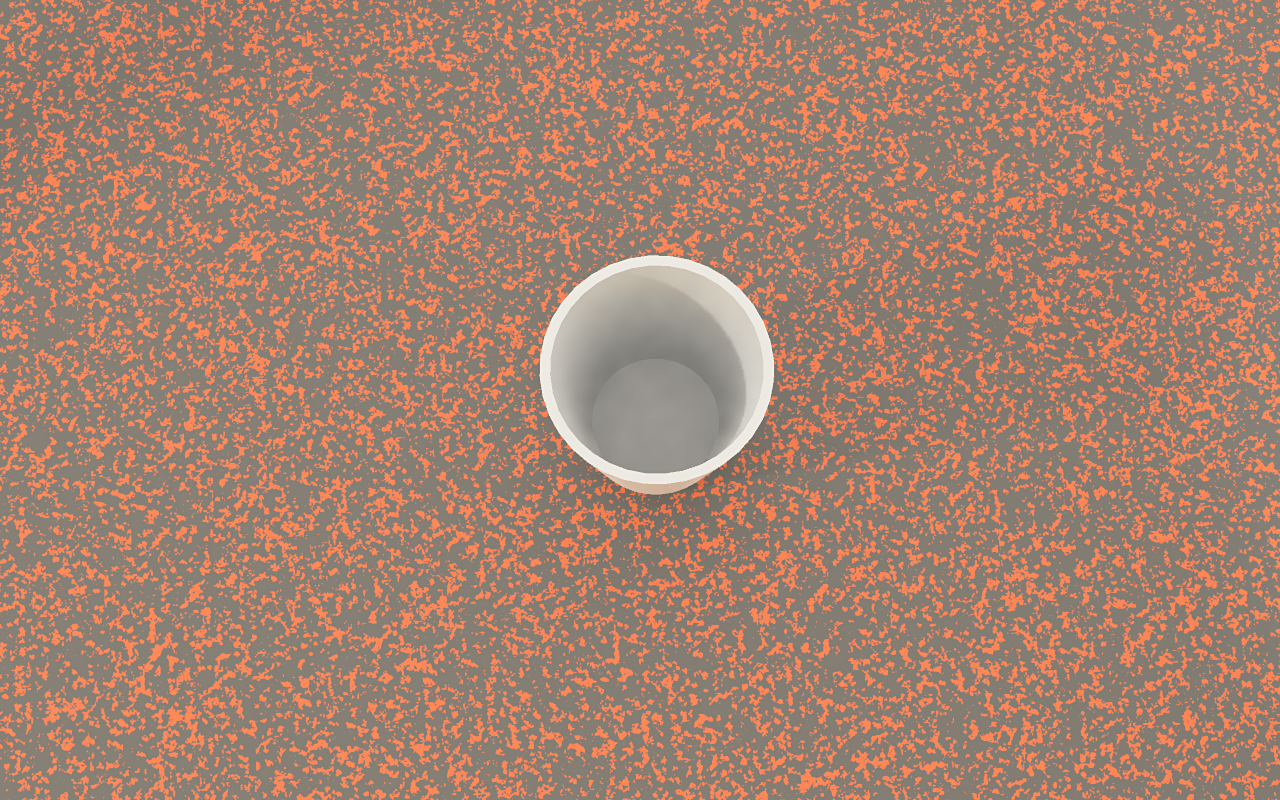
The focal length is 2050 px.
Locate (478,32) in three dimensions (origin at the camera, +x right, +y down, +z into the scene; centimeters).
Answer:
(-5.5, -12.5, 69.3)

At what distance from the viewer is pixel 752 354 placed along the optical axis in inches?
23.62

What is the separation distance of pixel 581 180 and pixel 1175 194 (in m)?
0.198

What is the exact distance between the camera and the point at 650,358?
0.665m

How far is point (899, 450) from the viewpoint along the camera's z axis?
2.176ft

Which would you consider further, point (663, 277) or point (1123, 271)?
point (1123, 271)

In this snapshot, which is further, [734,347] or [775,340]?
[775,340]

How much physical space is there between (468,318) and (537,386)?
3.2cm

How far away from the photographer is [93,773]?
2.109 ft

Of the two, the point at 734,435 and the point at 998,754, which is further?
the point at 998,754

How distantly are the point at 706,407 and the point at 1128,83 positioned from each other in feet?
0.596

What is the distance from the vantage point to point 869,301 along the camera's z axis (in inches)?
26.52

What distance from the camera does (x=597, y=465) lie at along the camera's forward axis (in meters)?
0.581

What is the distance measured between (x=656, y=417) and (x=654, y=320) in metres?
0.041

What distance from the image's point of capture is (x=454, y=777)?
64.2cm

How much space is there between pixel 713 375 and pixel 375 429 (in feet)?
0.366

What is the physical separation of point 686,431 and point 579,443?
0.279 feet

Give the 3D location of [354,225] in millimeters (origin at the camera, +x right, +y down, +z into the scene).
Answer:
(-95, -58, 679)

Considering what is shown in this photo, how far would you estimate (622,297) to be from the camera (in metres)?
0.611

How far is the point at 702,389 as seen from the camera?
0.664 metres

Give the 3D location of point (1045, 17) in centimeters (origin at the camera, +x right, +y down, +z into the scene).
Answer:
(13.8, -13.0, 69.4)
